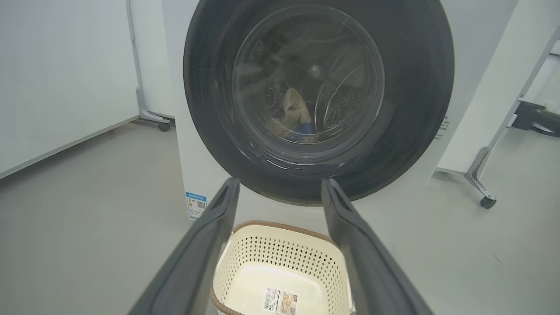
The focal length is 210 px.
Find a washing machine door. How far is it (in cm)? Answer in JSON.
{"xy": [210, 88], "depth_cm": 43.9}
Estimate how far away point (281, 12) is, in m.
0.38
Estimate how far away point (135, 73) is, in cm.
125.1
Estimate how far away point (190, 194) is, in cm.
62.3
